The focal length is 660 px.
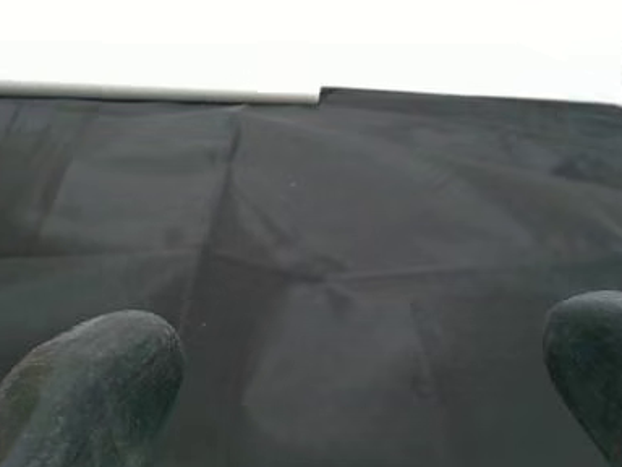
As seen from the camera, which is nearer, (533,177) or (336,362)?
(336,362)

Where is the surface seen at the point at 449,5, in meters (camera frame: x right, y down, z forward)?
(0.113, -0.186, 0.545)

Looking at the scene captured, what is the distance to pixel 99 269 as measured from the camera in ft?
0.91

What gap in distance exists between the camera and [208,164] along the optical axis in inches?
16.08

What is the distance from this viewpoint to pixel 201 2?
535mm

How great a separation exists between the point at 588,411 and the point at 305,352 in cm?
14.5

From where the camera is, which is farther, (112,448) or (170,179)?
(170,179)

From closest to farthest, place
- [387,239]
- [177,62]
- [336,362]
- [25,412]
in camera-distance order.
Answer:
[25,412] < [336,362] < [387,239] < [177,62]

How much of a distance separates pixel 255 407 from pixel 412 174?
0.24 m

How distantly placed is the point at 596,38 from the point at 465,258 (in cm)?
35.5

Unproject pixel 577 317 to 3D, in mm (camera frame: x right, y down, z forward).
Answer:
(38, 12, 93)

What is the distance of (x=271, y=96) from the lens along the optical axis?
0.55m

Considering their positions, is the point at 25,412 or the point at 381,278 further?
the point at 381,278

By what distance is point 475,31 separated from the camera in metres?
0.55

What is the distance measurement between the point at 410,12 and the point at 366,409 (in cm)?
42.2

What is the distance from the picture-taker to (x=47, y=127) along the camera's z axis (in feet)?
1.49

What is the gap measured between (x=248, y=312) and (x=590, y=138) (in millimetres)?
347

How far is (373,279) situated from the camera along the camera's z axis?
11.03 inches

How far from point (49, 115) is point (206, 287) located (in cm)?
27.4

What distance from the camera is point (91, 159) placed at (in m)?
0.40

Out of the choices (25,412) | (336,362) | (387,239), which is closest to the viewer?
(25,412)

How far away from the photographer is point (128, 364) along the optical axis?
0.08 metres

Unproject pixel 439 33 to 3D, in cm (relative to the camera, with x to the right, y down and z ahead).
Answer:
(10.7, -16.6, 55.2)
